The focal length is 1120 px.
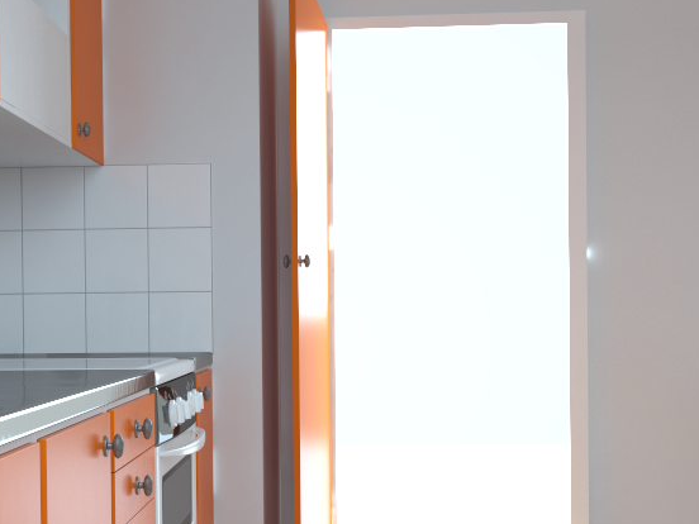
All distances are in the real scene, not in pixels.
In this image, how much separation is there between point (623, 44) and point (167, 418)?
2570 mm

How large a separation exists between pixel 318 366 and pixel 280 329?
48cm

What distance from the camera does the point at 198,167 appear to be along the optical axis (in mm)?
3260

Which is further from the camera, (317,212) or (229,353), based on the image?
(317,212)

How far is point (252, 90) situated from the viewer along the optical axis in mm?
3275

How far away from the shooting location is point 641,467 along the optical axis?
13.6ft

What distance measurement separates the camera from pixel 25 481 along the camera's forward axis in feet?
4.34

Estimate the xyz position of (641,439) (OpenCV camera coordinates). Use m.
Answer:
(1.06, 0.65, 4.15)

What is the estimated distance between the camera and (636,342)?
4163mm

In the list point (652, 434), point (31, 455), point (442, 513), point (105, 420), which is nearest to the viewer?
point (31, 455)

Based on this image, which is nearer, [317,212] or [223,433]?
[223,433]

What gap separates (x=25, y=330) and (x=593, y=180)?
212 cm

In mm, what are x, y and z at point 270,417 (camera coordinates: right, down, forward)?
(-254, 497, 3566)

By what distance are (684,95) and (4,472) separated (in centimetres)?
347

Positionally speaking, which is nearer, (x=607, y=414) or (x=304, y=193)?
(x=304, y=193)

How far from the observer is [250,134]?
3270 mm

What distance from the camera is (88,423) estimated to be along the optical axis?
1655 millimetres

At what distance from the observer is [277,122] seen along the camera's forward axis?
419 cm

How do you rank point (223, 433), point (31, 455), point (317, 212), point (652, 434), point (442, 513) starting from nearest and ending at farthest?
point (31, 455) → point (223, 433) → point (317, 212) → point (652, 434) → point (442, 513)

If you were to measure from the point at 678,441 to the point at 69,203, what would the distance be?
2.35 meters

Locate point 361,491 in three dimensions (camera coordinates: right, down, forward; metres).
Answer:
(0.14, 2.63, 12.77)

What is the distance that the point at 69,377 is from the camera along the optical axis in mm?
1970

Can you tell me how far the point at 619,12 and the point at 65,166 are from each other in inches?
84.1
